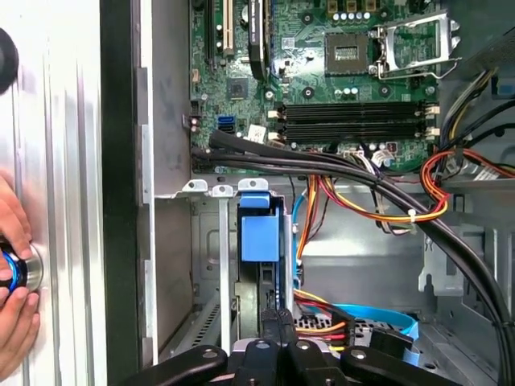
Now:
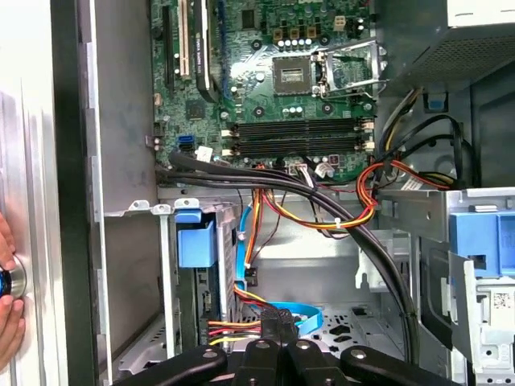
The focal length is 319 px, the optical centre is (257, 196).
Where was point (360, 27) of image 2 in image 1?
[426, 1]
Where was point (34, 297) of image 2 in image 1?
[50, 290]
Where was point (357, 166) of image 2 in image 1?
[416, 155]
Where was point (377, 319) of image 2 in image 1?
[434, 326]
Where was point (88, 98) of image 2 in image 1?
[140, 55]
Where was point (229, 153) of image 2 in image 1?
[276, 136]
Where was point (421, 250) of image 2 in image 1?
[513, 249]
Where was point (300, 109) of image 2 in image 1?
[355, 91]
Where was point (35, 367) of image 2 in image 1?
[50, 366]
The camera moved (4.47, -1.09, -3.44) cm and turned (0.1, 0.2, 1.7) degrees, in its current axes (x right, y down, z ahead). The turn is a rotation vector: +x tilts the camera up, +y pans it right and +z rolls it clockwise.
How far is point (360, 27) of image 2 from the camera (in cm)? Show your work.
In image 1: (426, 1)
Lens distortion: small
With the camera's turn undone = (426, 1) rotated by (-0.1, -0.2, -1.7) degrees = (419, -3)
Disparity in x = 419 - 360 = 59 px
Pixels from centre = 419 - 257 = 162 px
Depth = (focal length * move right - pixels from centre * move ahead) / disparity = (319 * 4.47 - 162 * (-3.44)) / 59 = (1425.93 - (-557.28)) / 59 = 1983.21 / 59 = 33.6 cm
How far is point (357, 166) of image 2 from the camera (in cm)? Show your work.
In image 1: (416, 155)
Lens distortion: small
With the camera's turn undone = (416, 155) rotated by (-0.1, -0.2, -1.7) degrees = (413, 151)
Disparity in x = 413 - 357 = 56 px
Pixels from centre = 413 - 257 = 156 px
Depth = (focal length * move right - pixels from centre * move ahead) / disparity = (319 * 4.47 - 156 * (-3.44)) / 56 = (1425.93 - (-536.64)) / 56 = 1962.57 / 56 = 35.0 cm
